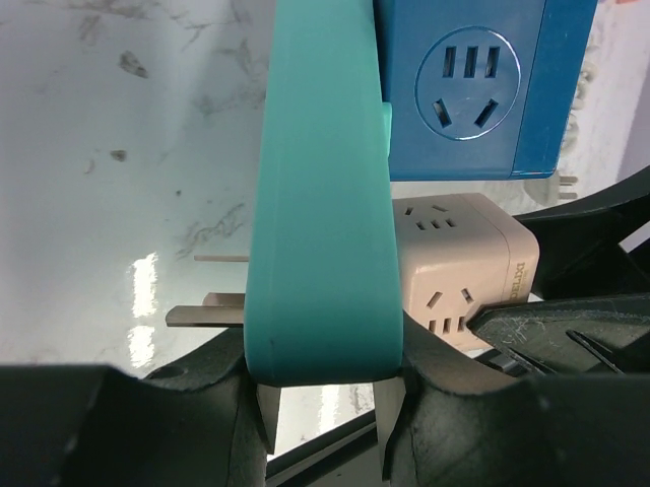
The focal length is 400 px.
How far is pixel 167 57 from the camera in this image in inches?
6.07

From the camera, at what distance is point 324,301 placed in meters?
0.08

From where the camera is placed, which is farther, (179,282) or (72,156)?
(179,282)

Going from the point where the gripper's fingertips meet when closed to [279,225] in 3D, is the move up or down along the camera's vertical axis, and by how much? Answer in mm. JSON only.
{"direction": "up", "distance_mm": 23}

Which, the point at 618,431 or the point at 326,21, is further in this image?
the point at 326,21

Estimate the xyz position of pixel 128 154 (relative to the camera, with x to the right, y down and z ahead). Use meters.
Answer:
(-0.079, -0.035, 0.154)

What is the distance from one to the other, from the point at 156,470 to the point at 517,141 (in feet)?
0.42

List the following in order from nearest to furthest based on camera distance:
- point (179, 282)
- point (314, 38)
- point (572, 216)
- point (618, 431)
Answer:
point (618, 431) < point (314, 38) < point (179, 282) < point (572, 216)

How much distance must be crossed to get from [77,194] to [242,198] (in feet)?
0.23

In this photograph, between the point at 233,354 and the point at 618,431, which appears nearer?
the point at 618,431

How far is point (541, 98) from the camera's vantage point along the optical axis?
0.12 meters

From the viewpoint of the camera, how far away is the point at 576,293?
0.22 meters

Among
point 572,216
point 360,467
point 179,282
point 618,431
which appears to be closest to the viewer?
point 618,431

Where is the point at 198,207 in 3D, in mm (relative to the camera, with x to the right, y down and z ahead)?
(-59, -17, 178)

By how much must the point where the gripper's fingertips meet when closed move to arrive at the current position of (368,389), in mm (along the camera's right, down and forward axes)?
(31, 93, 158)

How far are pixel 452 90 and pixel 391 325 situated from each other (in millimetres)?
77

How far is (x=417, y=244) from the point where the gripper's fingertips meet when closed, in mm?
39

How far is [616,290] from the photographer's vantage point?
7.97 inches

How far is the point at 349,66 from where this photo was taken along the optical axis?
4.29 inches

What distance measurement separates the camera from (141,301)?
171mm

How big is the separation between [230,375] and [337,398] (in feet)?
0.76

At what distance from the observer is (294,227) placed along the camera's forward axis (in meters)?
0.09

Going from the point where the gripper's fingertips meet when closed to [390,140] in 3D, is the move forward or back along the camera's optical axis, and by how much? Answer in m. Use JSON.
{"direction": "back", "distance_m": 0.023}

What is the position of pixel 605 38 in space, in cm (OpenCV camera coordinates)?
(32.5, -24.5, 46.6)

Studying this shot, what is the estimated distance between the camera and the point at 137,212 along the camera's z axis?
16.1cm

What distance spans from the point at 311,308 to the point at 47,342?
0.423 feet

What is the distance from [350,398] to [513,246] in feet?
0.62
